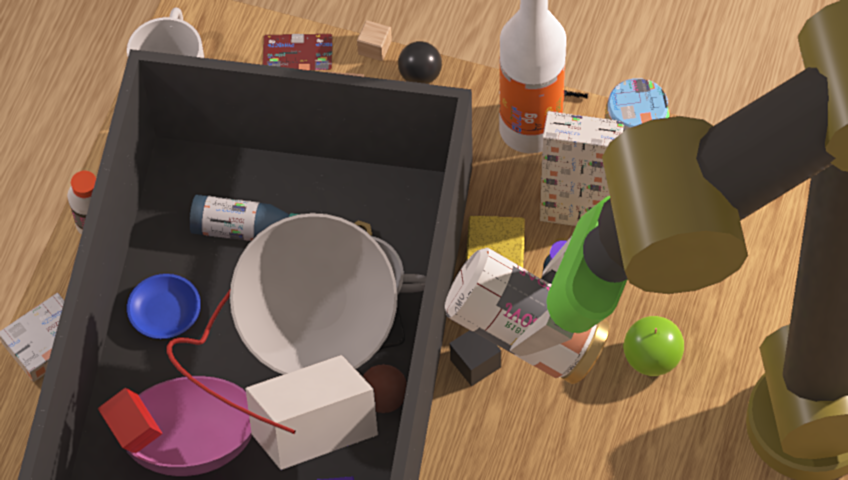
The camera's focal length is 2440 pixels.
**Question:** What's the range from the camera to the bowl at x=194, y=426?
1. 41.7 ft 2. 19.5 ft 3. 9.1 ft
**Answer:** 3. 9.1 ft

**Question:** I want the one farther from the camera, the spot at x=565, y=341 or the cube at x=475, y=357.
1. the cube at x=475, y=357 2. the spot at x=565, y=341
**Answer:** 1. the cube at x=475, y=357

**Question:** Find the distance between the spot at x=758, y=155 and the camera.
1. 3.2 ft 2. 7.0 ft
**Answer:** 2. 7.0 ft

